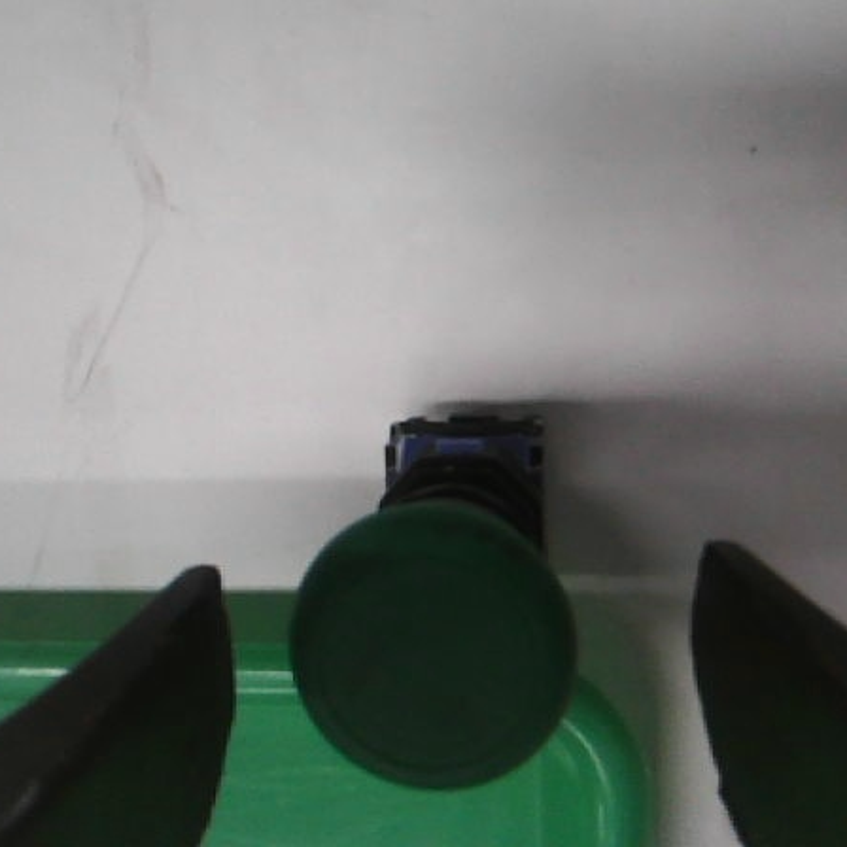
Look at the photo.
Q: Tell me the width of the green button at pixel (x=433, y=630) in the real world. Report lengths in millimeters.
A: 37 millimeters
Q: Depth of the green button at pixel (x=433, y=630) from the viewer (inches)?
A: 4.8 inches
